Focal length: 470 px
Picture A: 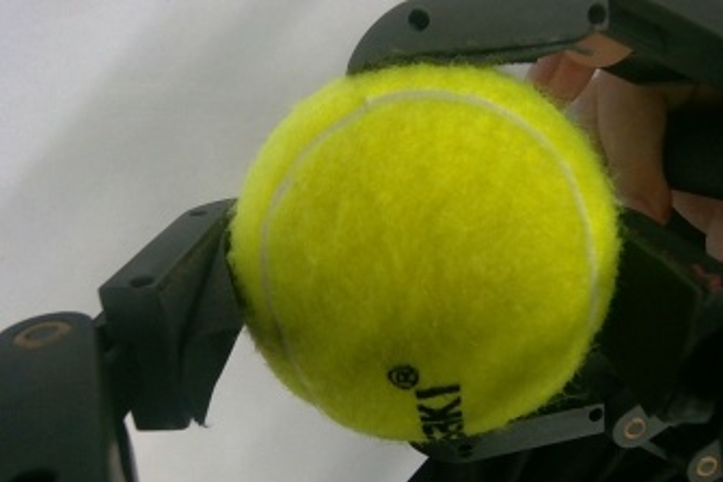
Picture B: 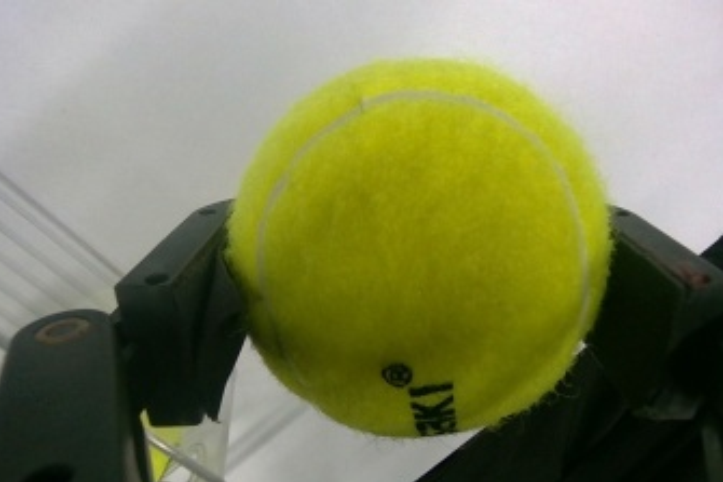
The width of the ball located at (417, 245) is 0.068m.
